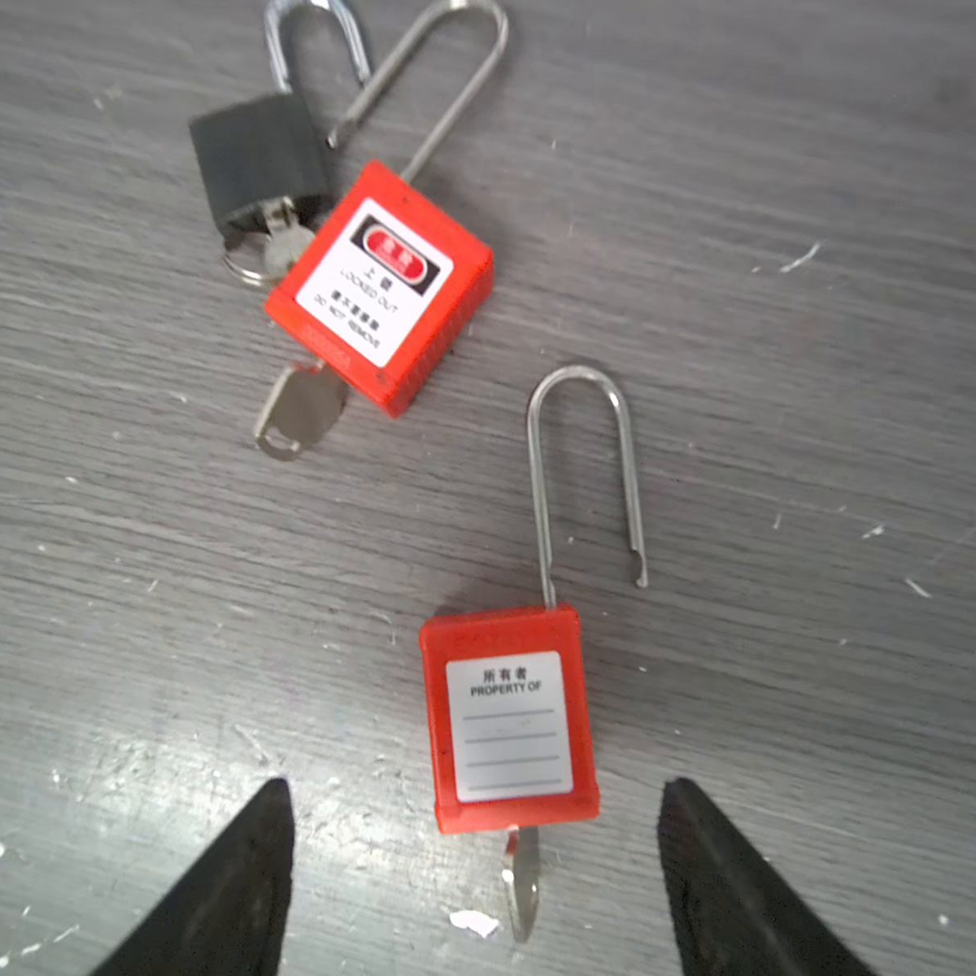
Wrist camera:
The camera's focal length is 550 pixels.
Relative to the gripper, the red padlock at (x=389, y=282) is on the left.
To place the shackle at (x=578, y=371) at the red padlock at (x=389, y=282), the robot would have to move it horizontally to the left in the image.
